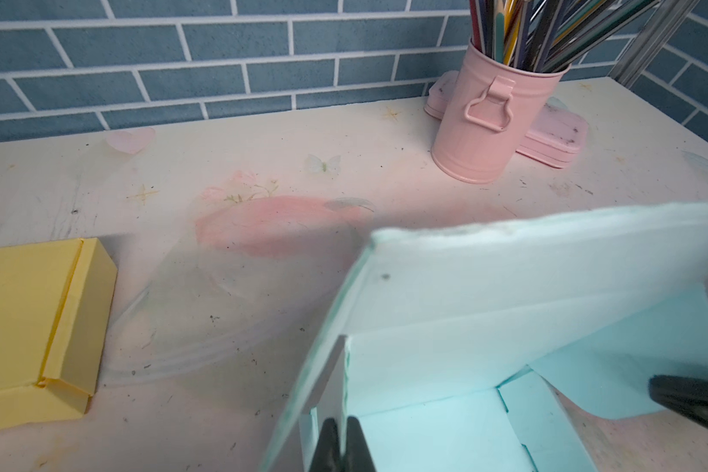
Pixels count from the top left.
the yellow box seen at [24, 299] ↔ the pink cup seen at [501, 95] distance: 40 centimeters
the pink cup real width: 8 centimeters
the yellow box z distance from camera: 19 centimeters
